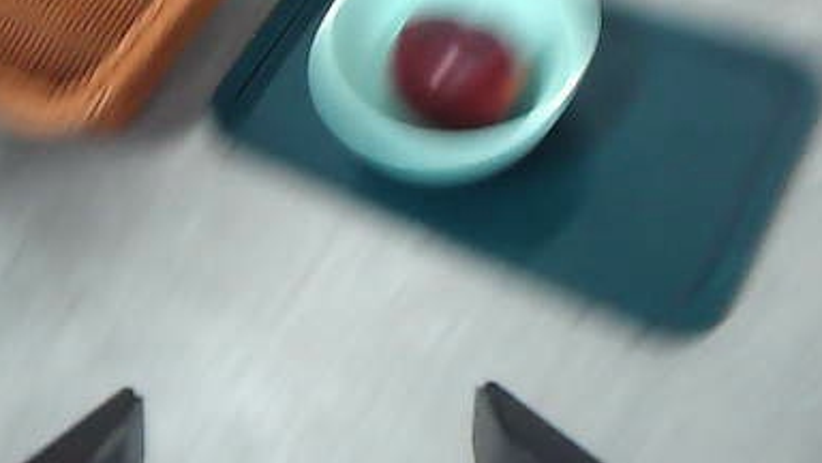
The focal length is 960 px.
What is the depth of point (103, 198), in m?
0.501
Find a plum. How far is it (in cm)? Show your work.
Position in the image: (454, 71)
Endpoints: (395, 51), (514, 98)
Span in the image = √((514 - 395)² + (98 - 51)²) = 128 px
True span ≈ 5.7 cm
Distance = focal length · true span / span in the image = 960 · 5.7 / 128 = 42.8 cm
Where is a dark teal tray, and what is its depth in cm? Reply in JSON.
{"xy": [641, 208], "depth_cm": 42.8}
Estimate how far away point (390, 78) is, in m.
0.455
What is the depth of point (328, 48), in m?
0.446
